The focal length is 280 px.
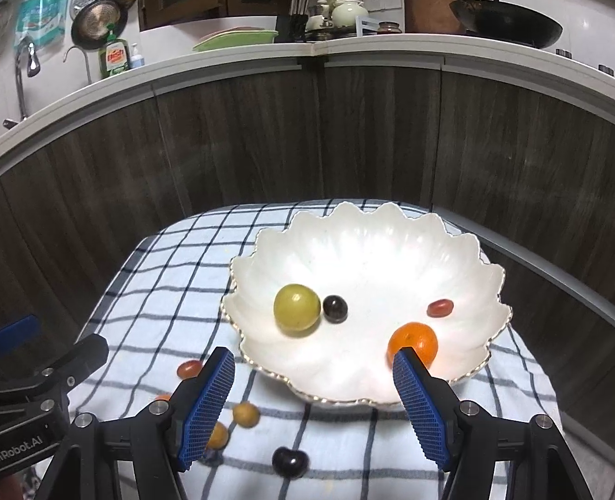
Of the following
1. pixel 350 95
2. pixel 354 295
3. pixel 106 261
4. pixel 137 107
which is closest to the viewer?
pixel 354 295

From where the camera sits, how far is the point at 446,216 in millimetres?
582

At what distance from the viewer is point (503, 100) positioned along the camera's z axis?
36.2 centimetres

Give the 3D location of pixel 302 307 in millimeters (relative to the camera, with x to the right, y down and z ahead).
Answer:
(-5, 55, 266)

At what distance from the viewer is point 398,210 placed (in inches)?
14.27

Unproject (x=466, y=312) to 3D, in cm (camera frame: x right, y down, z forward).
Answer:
(16.6, 6.3, 25.7)

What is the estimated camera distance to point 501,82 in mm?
346

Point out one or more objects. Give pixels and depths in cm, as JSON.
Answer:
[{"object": "green grape", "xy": [297, 309], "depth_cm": 26.5}, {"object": "white scalloped bowl", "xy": [369, 251], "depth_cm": 37.0}]

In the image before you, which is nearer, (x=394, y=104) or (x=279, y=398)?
(x=279, y=398)

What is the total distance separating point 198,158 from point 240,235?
0.285 metres

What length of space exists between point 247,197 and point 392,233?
487mm

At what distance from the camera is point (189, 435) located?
64 millimetres

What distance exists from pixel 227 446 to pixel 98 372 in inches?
7.64

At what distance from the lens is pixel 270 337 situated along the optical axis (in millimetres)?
270

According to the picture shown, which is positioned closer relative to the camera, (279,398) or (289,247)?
(279,398)

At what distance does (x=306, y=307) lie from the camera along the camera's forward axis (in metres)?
0.267

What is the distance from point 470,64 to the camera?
376 mm

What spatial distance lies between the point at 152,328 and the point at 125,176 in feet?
1.277
